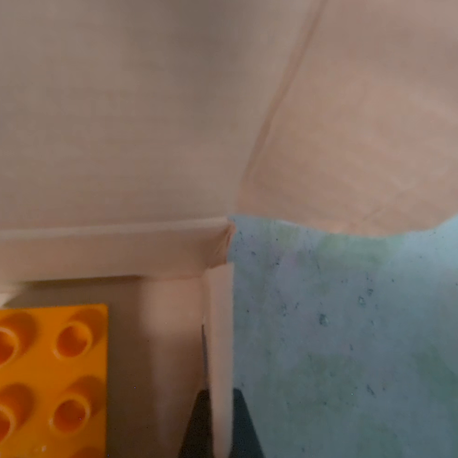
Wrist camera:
Q: From the camera's view, to sweep the orange toy brick at (34,424) away from the gripper, do you sweep to the right?
A: no
Q: Taking max over x of the image's centre point and the orange toy brick at (34,424), which would be picked, the object or the centre?
A: the centre
